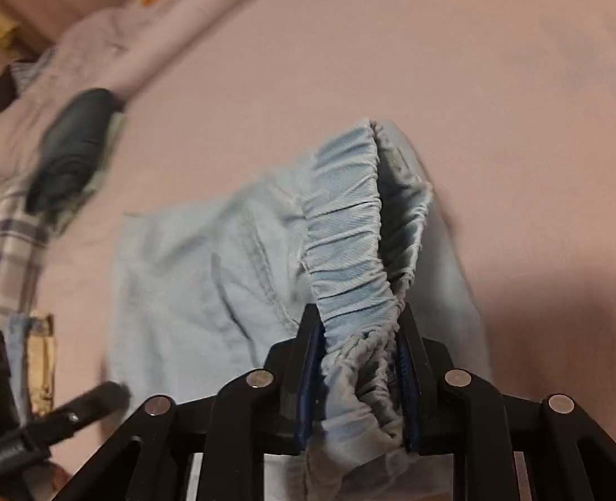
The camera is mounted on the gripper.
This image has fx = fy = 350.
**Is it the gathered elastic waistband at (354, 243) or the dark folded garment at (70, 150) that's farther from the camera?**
the dark folded garment

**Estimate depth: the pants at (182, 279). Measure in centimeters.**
19.2 centimeters

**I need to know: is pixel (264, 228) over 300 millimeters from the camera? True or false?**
false

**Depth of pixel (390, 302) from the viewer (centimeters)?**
10.0 centimeters

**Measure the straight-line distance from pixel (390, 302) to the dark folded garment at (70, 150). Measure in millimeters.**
601 millimeters

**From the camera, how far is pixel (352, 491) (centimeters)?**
8.8 centimeters

